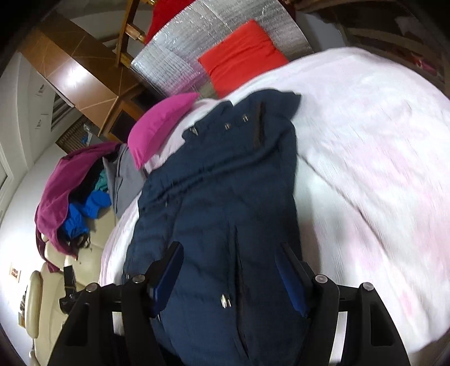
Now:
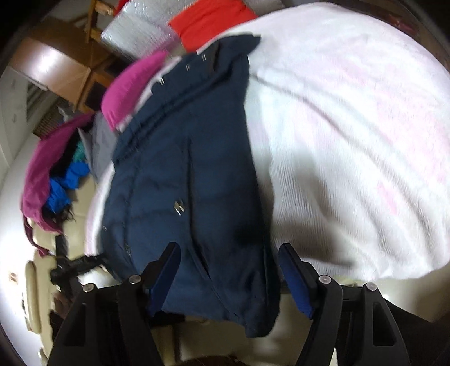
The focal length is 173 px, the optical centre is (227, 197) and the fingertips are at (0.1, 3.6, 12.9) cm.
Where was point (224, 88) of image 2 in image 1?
[273, 171]
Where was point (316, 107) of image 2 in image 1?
[367, 220]
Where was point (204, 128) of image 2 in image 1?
[253, 221]
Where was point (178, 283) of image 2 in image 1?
[209, 356]
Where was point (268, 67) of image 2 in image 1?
[316, 145]
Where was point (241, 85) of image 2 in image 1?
[292, 171]
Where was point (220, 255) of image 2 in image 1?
[263, 346]
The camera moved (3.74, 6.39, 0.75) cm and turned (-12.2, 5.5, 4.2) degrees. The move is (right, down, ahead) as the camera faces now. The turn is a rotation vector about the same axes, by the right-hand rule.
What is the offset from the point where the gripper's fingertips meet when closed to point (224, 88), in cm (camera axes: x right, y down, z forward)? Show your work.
Same point in image 1: (273, 171)
Lens distortion: too large to triangulate
Depth by eye: about 19.8 cm
Right of the camera: about -0.5 cm
Down from the camera: about -14.6 cm
Offset = (right, down, depth) - fingertips = (-0.5, -14.6, 19.8) - (0.1, 3.6, 12.9) = (-0.6, -18.2, 6.9) cm
Would the fingertips close on that exact spot? no
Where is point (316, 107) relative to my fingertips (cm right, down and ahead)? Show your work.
Same point in image 1: (367, 220)
Lens distortion: too large to triangulate
Depth by eye: about 12.3 cm
Right of the camera: about 7.8 cm
Down from the camera: about -7.9 cm
Offset = (right, down, depth) - fingertips = (7.8, -7.9, 12.3) - (0.1, 3.6, 12.9) = (7.7, -11.5, -0.6) cm
Would the fingertips close on that exact spot? no
